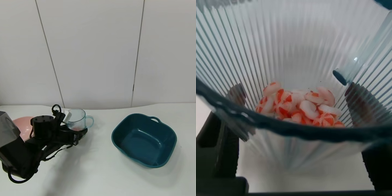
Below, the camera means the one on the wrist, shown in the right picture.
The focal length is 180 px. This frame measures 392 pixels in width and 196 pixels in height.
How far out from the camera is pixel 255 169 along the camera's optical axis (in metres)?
0.14

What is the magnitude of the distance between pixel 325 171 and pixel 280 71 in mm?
92

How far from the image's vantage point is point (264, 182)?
0.14 meters

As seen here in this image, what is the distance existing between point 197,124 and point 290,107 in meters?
0.09

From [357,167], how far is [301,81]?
8.6 centimetres

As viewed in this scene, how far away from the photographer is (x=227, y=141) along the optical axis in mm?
79

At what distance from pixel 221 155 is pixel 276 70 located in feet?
0.31

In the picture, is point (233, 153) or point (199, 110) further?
point (199, 110)

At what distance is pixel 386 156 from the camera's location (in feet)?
0.26

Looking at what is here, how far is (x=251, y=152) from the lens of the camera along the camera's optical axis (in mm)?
147

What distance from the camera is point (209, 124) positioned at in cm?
8.3

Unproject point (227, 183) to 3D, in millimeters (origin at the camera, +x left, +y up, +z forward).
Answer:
(23, -30, 59)

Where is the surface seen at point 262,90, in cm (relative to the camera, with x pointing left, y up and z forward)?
(2.7, 0.6, 14.8)

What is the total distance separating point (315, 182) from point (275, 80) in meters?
0.09

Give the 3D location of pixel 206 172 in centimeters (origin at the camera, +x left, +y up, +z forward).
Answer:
(3.3, -2.8, 6.4)

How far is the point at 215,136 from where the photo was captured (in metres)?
0.08

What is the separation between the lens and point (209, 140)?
0.252ft

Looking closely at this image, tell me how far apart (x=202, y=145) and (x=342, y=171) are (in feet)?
0.37

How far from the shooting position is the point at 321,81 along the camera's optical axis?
15.8cm
